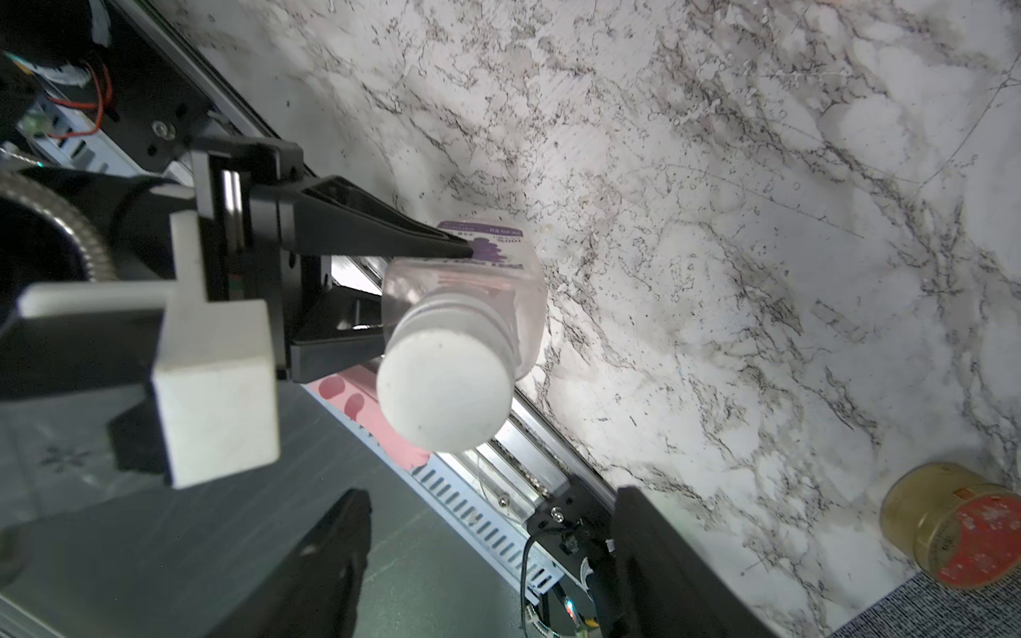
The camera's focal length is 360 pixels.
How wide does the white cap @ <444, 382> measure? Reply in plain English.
Edge to edge, the white cap @ <444, 382> spans 3.9 centimetres.
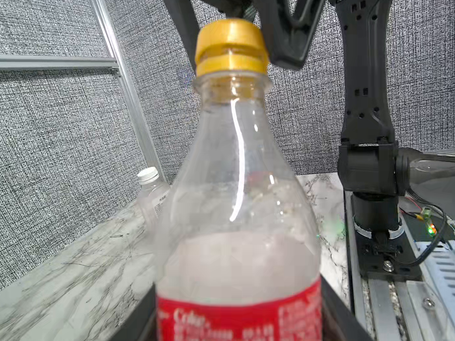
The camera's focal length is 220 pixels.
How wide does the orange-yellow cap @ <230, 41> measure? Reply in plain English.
Edge to edge, the orange-yellow cap @ <230, 41> spans 2.4 centimetres.
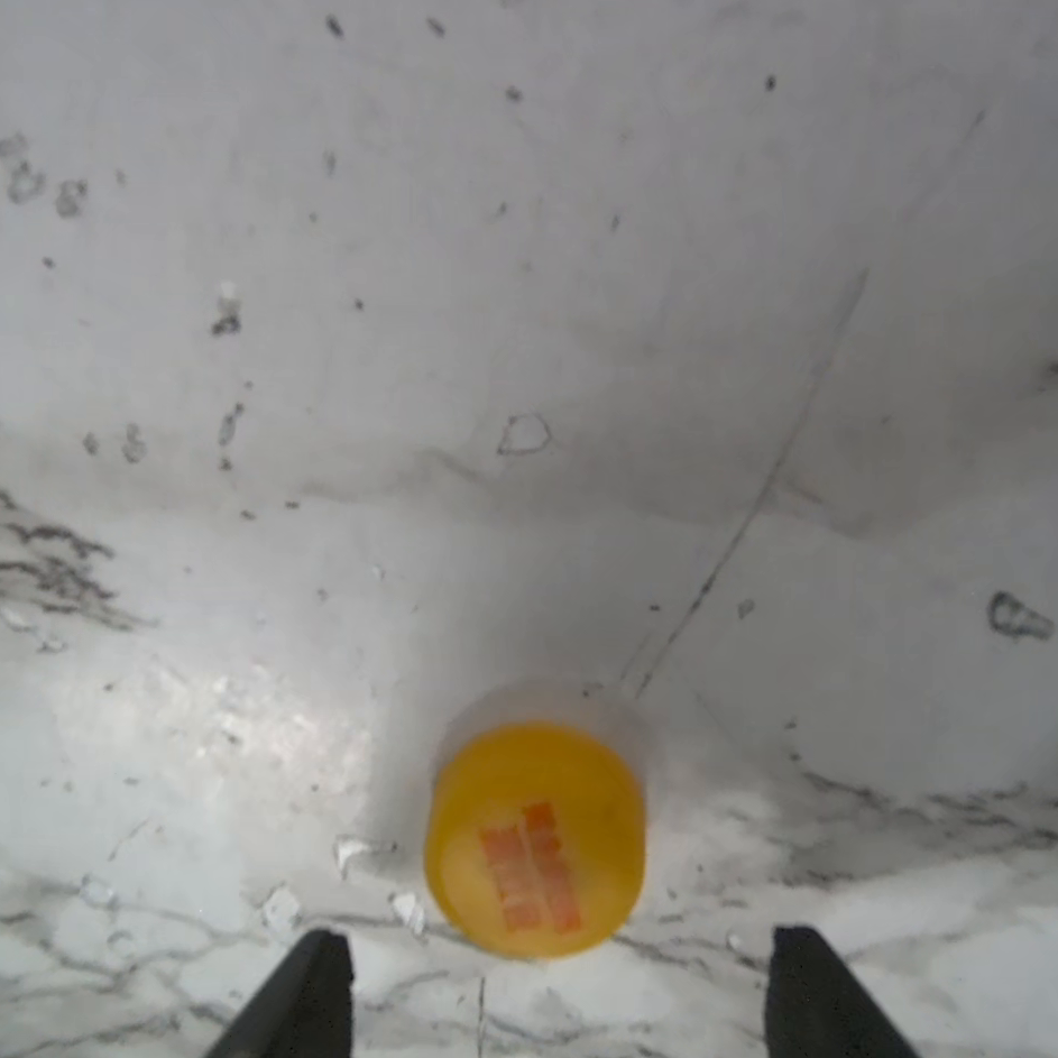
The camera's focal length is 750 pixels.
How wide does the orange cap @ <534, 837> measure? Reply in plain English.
Edge to edge, the orange cap @ <534, 837> spans 2.8 centimetres.
